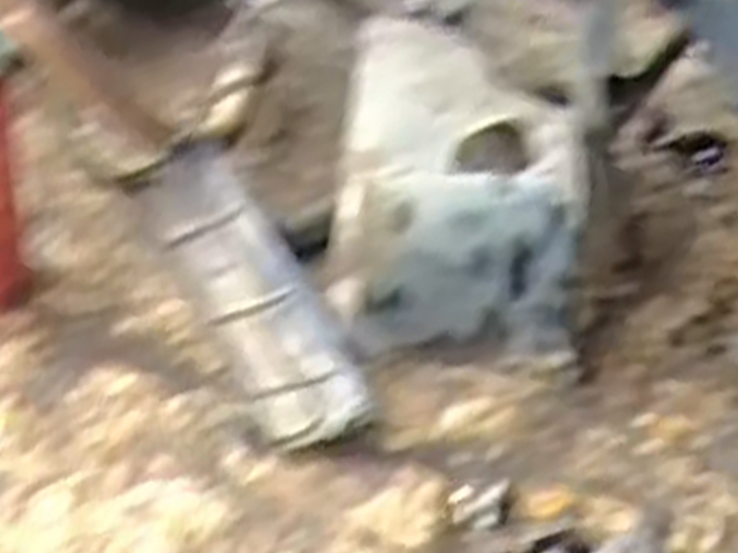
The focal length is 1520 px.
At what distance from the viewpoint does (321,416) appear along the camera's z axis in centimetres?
76.0

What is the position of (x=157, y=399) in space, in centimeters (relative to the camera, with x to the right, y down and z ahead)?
(-10.8, 6.3, 78.0)

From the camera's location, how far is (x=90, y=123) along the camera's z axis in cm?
84.3

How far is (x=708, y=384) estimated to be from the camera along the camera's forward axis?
82.5 cm

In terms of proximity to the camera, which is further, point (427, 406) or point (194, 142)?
point (194, 142)

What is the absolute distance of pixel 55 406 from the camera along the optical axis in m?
0.77

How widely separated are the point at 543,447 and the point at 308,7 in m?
0.43

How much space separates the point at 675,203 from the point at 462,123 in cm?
16.8

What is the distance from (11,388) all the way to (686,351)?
1.196ft

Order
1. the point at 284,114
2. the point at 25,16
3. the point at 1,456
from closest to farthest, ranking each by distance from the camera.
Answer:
the point at 1,456, the point at 25,16, the point at 284,114

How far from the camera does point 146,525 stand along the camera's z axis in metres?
0.72

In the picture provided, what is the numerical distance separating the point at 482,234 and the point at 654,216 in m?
0.21

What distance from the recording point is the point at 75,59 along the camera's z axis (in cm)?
82.4

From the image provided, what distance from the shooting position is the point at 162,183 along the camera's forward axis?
0.87 m

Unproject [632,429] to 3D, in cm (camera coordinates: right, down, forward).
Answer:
(13.8, 8.0, 79.3)

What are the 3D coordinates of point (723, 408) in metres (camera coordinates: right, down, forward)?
(0.190, 0.071, 0.812)

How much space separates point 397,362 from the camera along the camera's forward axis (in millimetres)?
792

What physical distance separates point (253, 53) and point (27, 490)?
32.7 centimetres

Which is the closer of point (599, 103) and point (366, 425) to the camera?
point (366, 425)

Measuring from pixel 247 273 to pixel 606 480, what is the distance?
0.23 metres

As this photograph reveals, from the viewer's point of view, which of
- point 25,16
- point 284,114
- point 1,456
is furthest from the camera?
point 284,114

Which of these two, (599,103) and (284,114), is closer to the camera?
(599,103)

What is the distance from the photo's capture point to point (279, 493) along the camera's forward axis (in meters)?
0.74
